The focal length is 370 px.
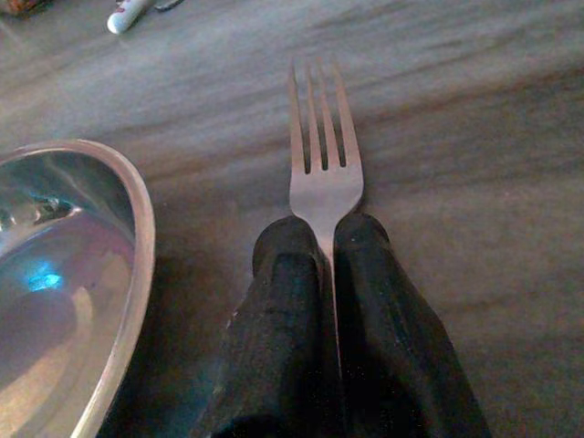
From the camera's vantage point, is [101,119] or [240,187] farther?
[101,119]

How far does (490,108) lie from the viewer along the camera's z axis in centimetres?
12.3

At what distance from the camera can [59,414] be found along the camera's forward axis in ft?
0.36

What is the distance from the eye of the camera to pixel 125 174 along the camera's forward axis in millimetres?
110

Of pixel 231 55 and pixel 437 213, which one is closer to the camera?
pixel 437 213

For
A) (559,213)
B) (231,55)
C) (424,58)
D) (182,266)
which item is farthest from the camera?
(231,55)

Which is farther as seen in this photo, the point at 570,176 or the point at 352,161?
the point at 352,161

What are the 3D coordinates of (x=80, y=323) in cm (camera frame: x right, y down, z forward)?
(-7.3, 3.8, 12.6)

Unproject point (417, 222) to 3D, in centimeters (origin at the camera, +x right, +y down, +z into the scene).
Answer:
(3.7, 0.2, 10.7)

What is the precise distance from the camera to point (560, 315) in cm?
8.2

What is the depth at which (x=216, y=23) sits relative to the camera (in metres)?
0.24

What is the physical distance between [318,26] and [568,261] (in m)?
0.16

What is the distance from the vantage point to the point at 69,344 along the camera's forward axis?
123 mm

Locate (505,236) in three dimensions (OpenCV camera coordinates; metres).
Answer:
(0.057, 0.006, 0.096)

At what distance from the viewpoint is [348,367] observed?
0.233 ft

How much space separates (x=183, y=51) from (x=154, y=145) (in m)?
0.09

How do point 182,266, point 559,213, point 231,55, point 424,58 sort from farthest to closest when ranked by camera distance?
1. point 231,55
2. point 424,58
3. point 182,266
4. point 559,213

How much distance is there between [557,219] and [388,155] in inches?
2.02

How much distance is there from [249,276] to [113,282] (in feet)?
0.17

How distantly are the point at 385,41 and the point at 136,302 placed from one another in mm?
150

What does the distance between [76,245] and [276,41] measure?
0.14m

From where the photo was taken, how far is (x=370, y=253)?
0.08 m

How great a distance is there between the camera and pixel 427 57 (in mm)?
149
